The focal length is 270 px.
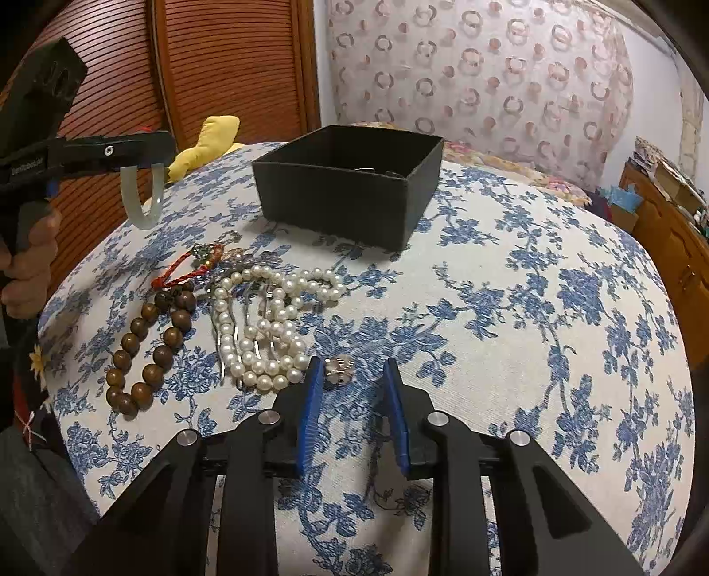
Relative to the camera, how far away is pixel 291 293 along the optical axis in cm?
15.7

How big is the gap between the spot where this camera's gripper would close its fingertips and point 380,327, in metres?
0.032

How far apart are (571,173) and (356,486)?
2.239 meters

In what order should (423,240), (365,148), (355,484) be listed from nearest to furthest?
(355,484) < (423,240) < (365,148)

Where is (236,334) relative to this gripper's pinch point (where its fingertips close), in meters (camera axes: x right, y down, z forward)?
(-0.069, -0.016, 0.019)

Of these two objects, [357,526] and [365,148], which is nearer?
[357,526]

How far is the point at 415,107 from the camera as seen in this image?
1634 millimetres

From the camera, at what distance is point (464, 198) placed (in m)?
0.246

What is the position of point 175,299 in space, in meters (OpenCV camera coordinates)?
(-0.118, 0.000, 0.153)

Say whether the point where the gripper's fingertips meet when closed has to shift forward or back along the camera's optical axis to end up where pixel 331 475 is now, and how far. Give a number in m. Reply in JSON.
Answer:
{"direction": "back", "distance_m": 0.030}

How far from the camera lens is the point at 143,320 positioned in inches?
5.82

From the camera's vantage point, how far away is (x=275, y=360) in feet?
0.428

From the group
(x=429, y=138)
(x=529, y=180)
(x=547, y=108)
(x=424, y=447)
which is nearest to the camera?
(x=424, y=447)

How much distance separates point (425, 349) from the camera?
0.138 metres

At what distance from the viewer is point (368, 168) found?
268mm

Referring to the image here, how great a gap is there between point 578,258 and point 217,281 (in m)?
0.295

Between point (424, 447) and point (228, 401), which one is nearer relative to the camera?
point (424, 447)

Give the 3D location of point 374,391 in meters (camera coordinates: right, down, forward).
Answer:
(0.010, 0.044, 0.125)

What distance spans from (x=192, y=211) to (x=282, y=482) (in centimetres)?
28.5

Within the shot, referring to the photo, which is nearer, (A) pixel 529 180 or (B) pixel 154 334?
(B) pixel 154 334

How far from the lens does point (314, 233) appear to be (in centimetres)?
21.0

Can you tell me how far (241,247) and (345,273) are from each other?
93mm

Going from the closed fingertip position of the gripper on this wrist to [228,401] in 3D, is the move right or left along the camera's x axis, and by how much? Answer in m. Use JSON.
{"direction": "left", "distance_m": 0.064}

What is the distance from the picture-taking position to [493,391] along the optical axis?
0.391 feet

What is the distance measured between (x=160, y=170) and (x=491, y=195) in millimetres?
313

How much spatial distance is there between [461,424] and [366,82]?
91.31 inches

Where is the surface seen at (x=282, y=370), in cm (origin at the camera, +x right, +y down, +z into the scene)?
(-3.5, 3.5, 13.0)
